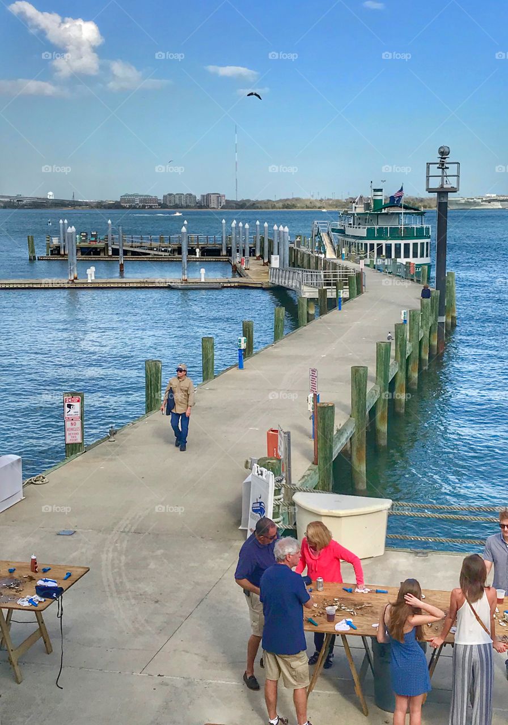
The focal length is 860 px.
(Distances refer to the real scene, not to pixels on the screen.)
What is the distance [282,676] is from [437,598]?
4.83 feet

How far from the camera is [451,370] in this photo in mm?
30625

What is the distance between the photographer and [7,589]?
7168 mm

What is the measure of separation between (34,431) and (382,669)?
674 inches

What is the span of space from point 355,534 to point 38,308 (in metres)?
40.5

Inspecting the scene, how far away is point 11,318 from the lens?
44125 mm

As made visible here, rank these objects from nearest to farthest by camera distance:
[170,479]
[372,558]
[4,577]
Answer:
[4,577] < [372,558] < [170,479]

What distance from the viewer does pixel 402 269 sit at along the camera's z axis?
141 feet

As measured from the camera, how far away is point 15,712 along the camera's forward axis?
6.58 metres

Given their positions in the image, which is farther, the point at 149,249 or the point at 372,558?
the point at 149,249

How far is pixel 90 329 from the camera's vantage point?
4000cm

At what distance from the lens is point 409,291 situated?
37000 millimetres

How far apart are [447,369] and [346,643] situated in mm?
25079

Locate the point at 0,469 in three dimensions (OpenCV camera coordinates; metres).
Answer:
(-3.15, 1.34, 10.66)

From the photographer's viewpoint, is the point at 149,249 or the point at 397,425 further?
the point at 149,249

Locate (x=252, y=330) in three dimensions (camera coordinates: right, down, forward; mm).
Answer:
(-57, -922, 24641)

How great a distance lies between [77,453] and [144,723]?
7466 millimetres

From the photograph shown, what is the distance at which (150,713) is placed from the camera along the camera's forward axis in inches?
259

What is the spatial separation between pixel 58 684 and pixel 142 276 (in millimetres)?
62889

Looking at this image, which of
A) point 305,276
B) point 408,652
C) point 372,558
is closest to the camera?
point 408,652

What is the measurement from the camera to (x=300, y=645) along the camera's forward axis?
6.16 m

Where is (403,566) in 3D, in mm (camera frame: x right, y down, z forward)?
(1606, 2197, 9203)

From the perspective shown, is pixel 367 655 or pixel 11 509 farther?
pixel 11 509
